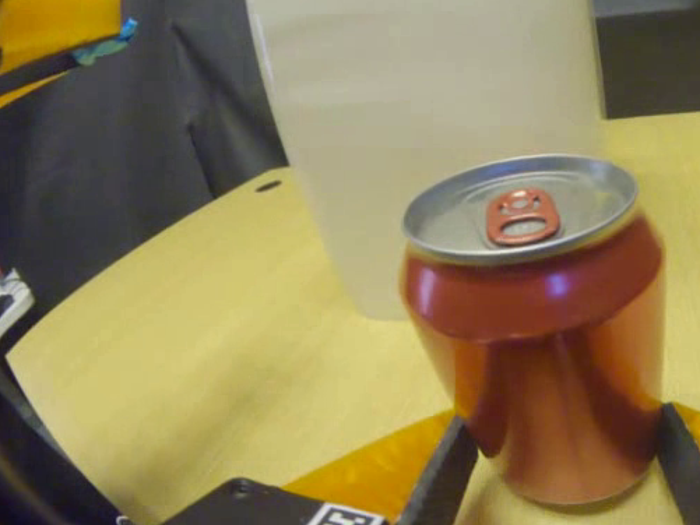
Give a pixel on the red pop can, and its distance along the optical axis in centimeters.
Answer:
[540, 330], 7.3 centimeters

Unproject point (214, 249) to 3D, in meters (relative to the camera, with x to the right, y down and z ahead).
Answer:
(-0.197, -0.015, 0.609)

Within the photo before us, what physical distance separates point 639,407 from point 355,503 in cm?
7.5

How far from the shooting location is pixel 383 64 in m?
0.201

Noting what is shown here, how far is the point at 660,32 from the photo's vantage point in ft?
1.455

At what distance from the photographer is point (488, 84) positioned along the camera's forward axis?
186mm

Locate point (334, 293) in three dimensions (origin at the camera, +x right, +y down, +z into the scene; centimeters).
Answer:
(-1.4, 2.8, 36.3)

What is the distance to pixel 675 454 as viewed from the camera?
8.8 centimetres

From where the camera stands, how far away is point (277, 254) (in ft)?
1.636

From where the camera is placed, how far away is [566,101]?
0.589ft

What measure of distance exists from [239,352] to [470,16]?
294 mm

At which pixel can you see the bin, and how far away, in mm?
[428, 64], 192 mm

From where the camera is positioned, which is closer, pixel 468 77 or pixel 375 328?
pixel 468 77

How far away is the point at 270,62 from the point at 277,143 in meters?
0.827

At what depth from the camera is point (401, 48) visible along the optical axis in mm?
192

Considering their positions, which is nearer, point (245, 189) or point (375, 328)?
point (375, 328)

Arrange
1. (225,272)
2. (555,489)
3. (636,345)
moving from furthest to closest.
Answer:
1. (225,272)
2. (555,489)
3. (636,345)

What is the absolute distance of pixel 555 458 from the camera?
0.096 meters

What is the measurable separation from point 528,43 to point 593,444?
18.5 cm
